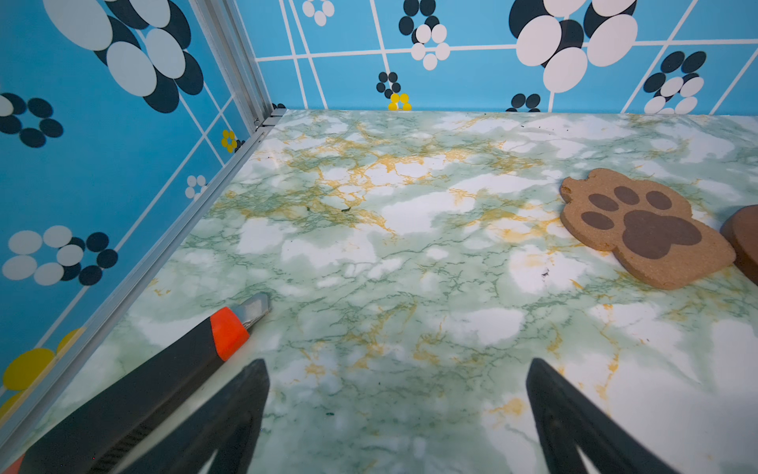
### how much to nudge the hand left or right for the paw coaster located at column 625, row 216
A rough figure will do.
20 cm to the right or so.

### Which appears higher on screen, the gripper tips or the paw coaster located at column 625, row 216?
The paw coaster located at column 625, row 216 is higher in the photo.

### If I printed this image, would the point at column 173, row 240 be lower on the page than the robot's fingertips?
No.

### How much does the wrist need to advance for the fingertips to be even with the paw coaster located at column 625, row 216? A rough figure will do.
14 cm more.

